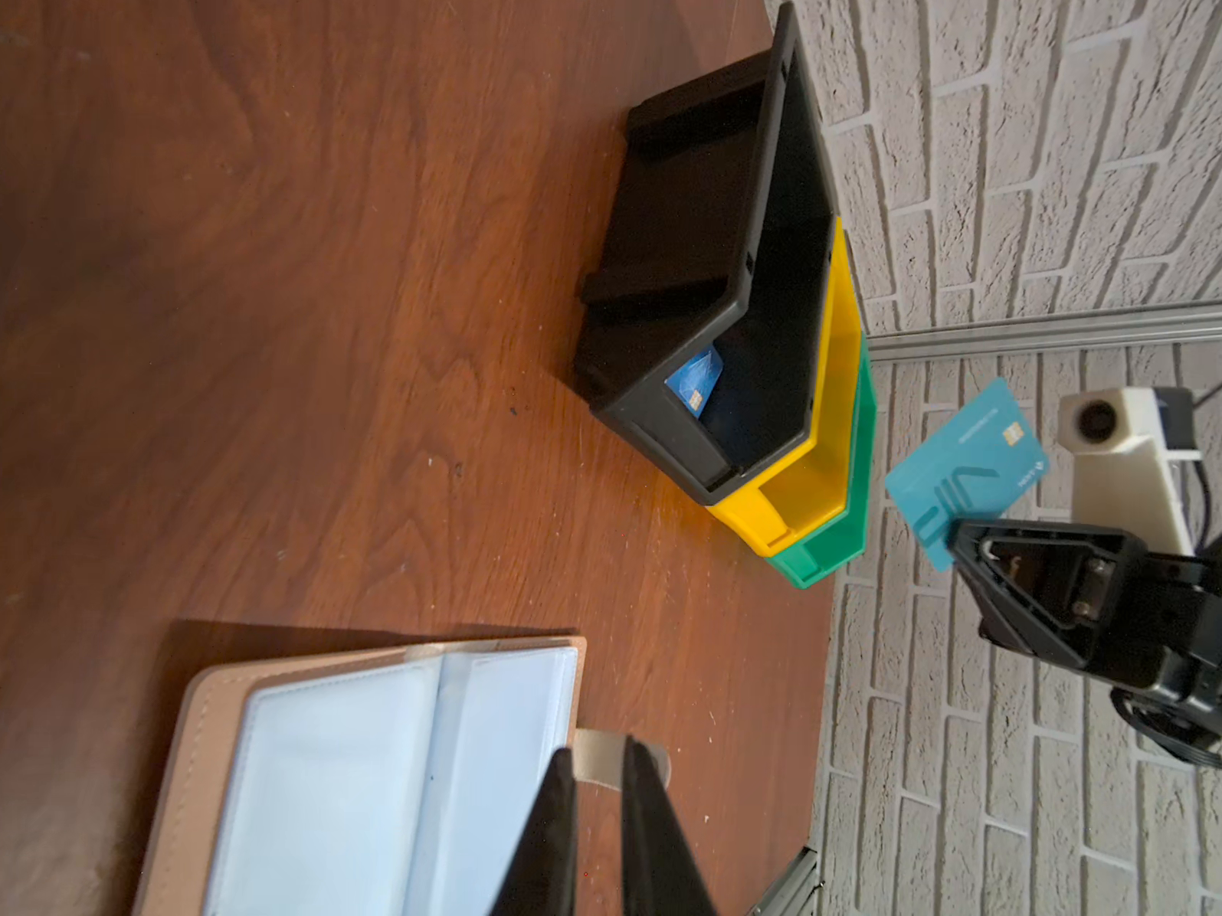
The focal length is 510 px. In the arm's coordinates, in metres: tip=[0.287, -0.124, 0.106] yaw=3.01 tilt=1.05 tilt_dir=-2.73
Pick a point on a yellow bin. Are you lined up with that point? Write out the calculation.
Yellow bin: at (807, 502)
Where the gripper would land if it went straight down: (333, 654)
Offset right in the picture ~ 0.323 m
Offset up in the picture ~ 0.025 m
Picture right, in the arm's axes = (cos(yaw), sin(yaw)) = (cos(3.01), sin(3.01)) = (-0.991, 0.131)
Picture up, in the arm's axes = (-sin(yaw), cos(yaw)) = (-0.131, -0.991)
Move = offset right * picture right + offset up * picture up = 0.323 * (-0.991, 0.131) + 0.025 * (-0.131, -0.991) = (-0.323, 0.018) m
Target = tip + move = (0.287, -0.124) + (-0.323, 0.018) = (-0.036, -0.106) m
Distance to move = sqrt((-0.323)**2 + 0.018**2) = 0.324 m
Lined up (within 0.02 m)? 0.324 >= 0.02, so no
